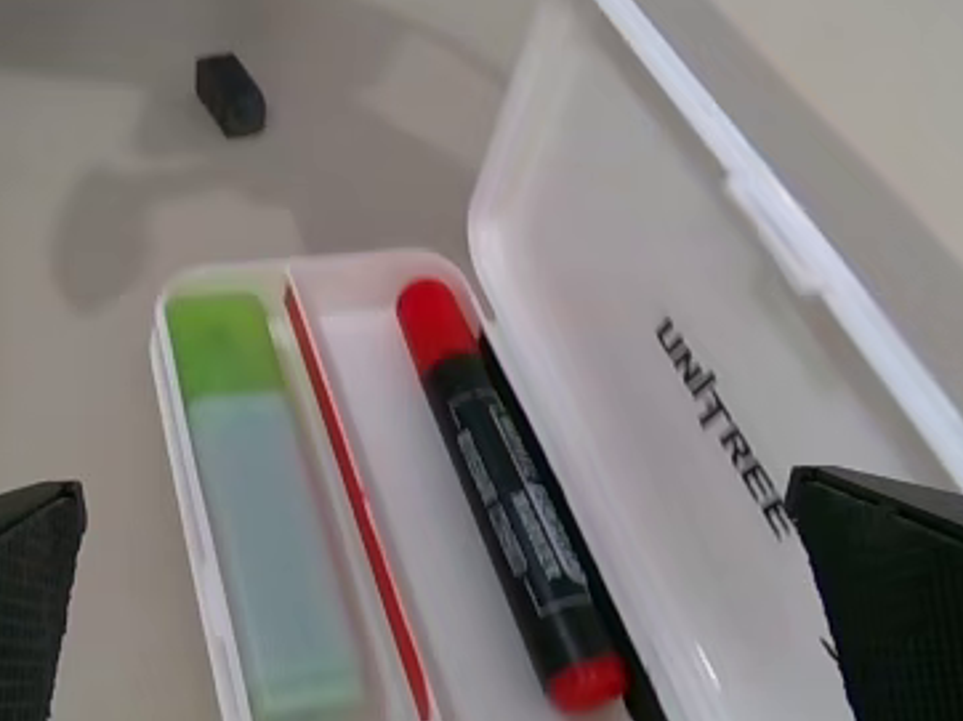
Q: I'd like to know the width of the pale green marker. Measure in cm.
A: 2.4
Q: Can you tell me whether the black UNITREE lettering or the pale green marker is closer to the camera?
A: black UNITREE lettering
Q: Determine the distance from the black UNITREE lettering at column 703, row 381 to the thin red strip at column 296, row 309. Measure in cm.
A: 11.2
Q: Please tell me the depth of the thin red strip as seen from the camera. Measure in cm.
A: 28.2
